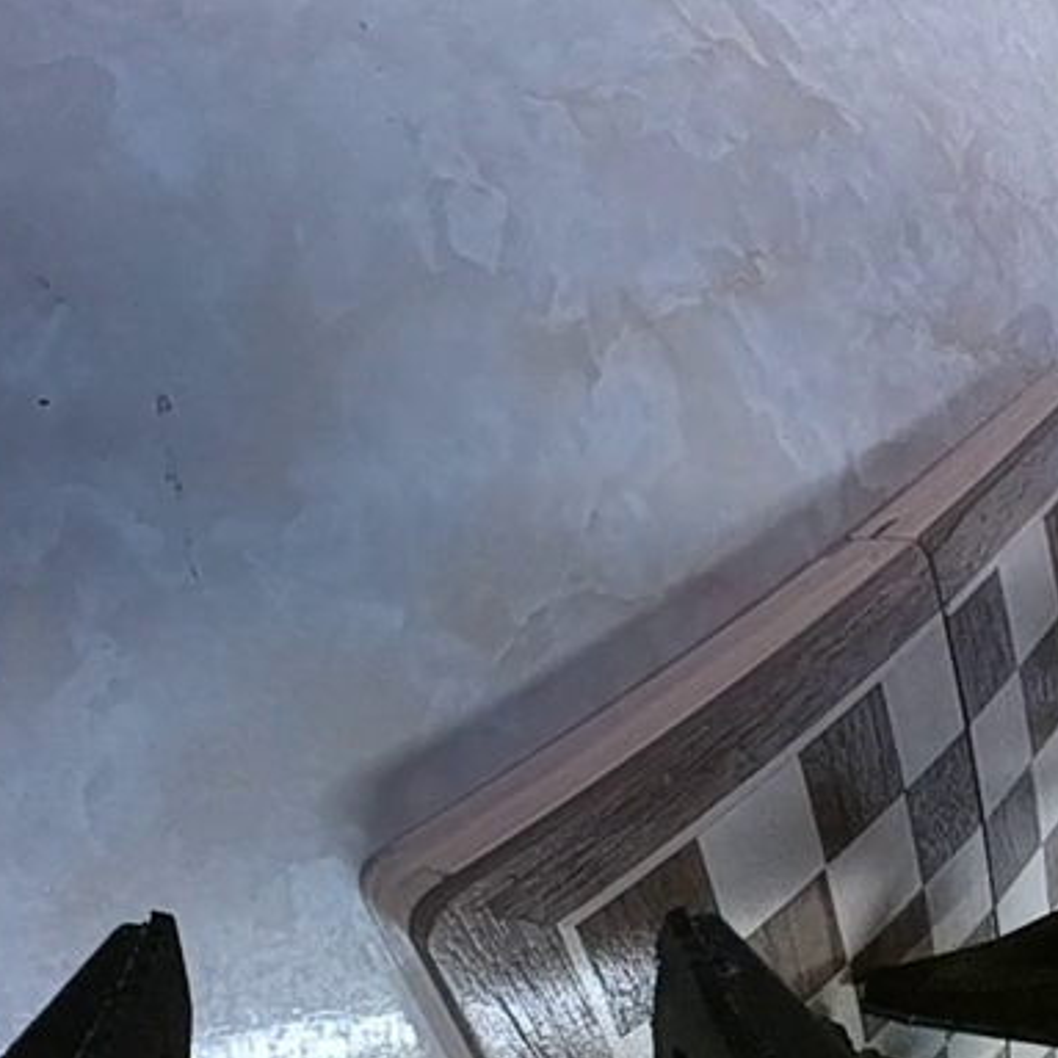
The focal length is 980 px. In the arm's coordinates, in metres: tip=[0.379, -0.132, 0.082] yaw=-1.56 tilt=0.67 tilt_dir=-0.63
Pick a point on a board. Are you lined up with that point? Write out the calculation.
Board: at (860, 774)
Spot straight below the gripper: (231, 806)
Gap right in the image ~ 0.131 m
Gap up in the image ~ -0.009 m, after correcting for the viewing angle (in raw pixels, the point is above the landing spot)
Image right, in the arm's axes = (cos(yaw), sin(yaw)) = (cos(-1.56), sin(-1.56)) = (0.011, -1.000)
Image up, in the arm's axes = (-sin(yaw), cos(yaw)) = (1.000, 0.011)
Move = gap right * image right + gap up * image up = 0.131 * (0.011, -1.000) + (-0.009) * (1.000, 0.011) = (-0.008, -0.131) m
New position = tip + move = (0.379, -0.132) + (-0.008, -0.131) = (0.371, -0.263) m
Distance to move = sqrt((-0.008)**2 + (-0.131)**2) = 0.131 m
Lined up (within 0.02 m)? 0.131 >= 0.02, so no
